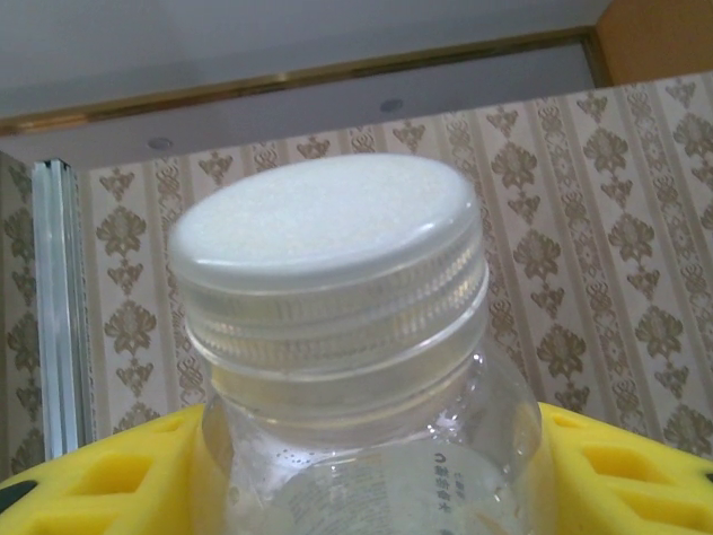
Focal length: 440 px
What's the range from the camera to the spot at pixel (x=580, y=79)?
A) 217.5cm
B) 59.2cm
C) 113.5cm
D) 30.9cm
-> A) 217.5cm
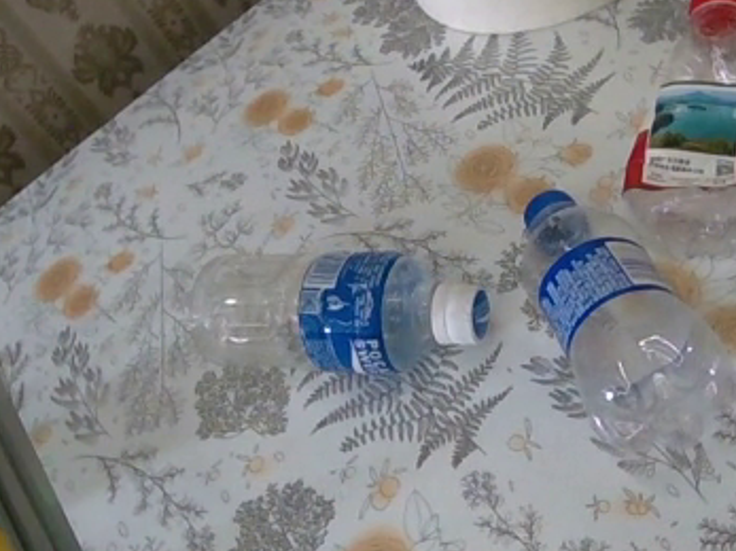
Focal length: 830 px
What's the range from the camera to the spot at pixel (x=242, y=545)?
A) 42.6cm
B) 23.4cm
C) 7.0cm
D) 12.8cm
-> A) 42.6cm
